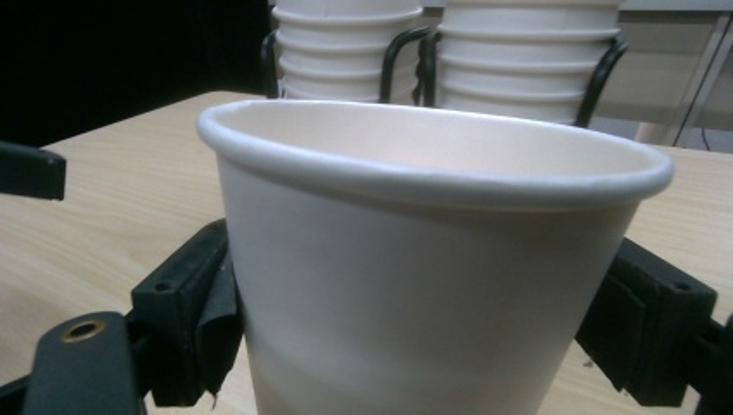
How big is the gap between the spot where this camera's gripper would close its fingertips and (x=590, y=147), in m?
0.055

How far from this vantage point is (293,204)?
0.046 meters

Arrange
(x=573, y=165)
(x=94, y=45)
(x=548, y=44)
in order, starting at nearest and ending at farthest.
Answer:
1. (x=573, y=165)
2. (x=548, y=44)
3. (x=94, y=45)

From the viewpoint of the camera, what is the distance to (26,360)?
0.605 feet

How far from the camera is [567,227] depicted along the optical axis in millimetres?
45

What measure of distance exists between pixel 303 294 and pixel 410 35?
186mm

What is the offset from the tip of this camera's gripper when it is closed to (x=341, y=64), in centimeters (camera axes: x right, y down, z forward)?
(-2.2, -8.6, 8.9)

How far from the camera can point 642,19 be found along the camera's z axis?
1201mm

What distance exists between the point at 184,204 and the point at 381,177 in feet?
1.009

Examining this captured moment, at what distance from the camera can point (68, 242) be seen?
26.3 centimetres

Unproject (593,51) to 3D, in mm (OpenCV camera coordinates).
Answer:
(100, -69, 163)

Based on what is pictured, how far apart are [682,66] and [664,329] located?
1.599 meters

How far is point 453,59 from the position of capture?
18.3 cm

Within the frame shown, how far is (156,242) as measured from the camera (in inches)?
10.39

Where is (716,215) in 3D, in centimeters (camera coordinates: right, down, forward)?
(26.2, 0.5, 27.8)

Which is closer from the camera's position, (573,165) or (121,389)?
(121,389)

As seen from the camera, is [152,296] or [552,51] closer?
[152,296]

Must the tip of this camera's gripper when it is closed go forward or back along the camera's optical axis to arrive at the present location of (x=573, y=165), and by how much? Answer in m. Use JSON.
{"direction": "back", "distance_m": 0.025}

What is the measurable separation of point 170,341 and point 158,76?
1.579 metres

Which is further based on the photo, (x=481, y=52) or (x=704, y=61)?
(x=704, y=61)

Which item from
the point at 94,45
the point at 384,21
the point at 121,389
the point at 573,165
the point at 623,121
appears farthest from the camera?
the point at 623,121

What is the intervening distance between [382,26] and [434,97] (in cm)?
4.6

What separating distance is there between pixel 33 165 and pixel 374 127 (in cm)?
17.2

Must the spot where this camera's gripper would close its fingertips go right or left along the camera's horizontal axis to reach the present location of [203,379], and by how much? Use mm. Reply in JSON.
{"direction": "left", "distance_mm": 35}

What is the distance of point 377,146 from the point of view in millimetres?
104

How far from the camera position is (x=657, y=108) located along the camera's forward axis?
1.306m

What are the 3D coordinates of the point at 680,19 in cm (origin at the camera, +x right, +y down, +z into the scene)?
(98.5, -59.0, 116.5)
